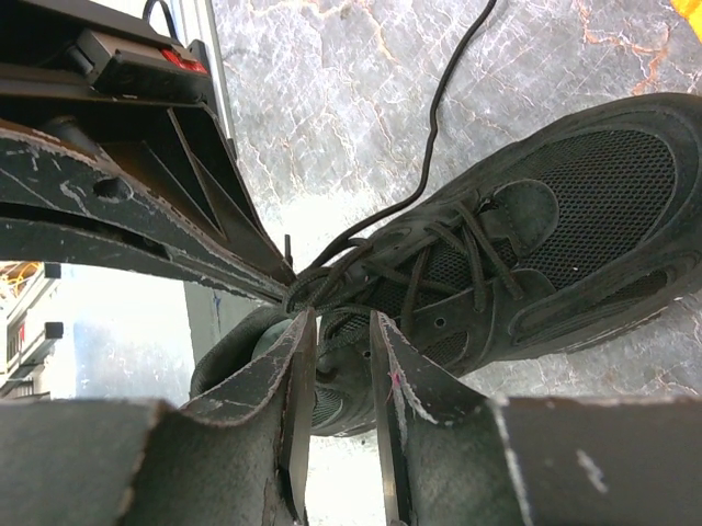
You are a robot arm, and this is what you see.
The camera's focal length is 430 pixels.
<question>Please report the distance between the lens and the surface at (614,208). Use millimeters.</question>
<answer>approx. 150 millimeters</answer>
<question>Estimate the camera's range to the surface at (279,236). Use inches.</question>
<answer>approx. 14.7 inches</answer>
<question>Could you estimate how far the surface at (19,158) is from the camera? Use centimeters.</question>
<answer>approx. 9.3 centimeters</answer>
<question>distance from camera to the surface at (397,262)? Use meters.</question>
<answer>approx. 0.179 meters</answer>
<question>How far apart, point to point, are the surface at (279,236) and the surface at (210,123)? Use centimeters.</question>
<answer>approx. 21.1 centimeters</answer>
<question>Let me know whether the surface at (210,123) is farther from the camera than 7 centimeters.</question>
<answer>yep</answer>
